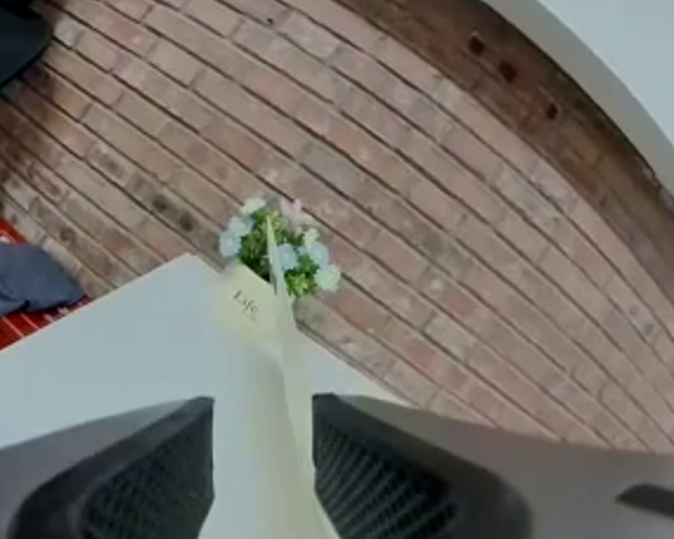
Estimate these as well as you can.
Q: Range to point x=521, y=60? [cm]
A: roughly 61.8cm
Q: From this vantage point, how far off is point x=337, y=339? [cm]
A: roughly 69.5cm
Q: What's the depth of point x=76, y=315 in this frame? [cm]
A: roughly 28.6cm
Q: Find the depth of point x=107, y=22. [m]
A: roughly 0.520m
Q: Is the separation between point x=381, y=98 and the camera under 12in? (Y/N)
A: N
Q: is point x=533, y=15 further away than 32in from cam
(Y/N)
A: N
